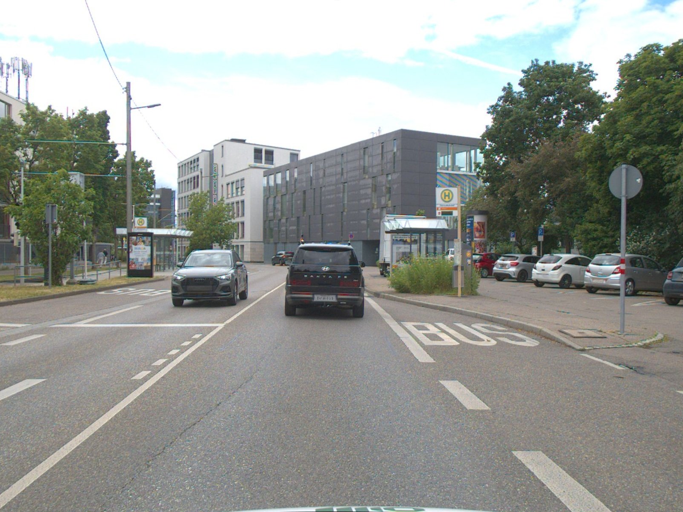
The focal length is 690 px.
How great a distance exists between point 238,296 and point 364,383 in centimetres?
1297

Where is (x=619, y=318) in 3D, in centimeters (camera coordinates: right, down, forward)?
(649, 139, 1619)

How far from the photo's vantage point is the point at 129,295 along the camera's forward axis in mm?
25408

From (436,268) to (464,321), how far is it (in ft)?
30.1

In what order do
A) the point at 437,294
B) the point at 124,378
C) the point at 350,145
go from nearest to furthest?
1. the point at 124,378
2. the point at 437,294
3. the point at 350,145

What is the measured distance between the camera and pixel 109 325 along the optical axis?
47.2ft

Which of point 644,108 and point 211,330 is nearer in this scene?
point 211,330

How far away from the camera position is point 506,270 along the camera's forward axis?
117 ft

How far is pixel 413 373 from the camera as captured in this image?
28.5 feet

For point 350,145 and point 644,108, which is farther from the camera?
point 350,145

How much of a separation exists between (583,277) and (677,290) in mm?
9370

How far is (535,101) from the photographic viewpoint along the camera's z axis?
42547 millimetres

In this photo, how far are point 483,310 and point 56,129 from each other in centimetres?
3394

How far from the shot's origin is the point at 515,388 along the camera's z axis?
786cm

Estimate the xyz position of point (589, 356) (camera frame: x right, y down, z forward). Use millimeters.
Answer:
(3681, 1423, 10269)

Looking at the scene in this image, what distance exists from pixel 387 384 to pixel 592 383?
95.6 inches

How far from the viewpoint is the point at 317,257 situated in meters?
17.1

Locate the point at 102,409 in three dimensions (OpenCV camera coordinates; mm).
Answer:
(-2275, 1396, 6541)

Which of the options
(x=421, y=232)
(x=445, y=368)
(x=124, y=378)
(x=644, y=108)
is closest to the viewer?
(x=124, y=378)

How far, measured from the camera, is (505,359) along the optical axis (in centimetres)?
996

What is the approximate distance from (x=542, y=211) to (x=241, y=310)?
2537 cm

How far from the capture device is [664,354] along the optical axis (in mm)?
10385

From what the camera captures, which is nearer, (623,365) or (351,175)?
(623,365)
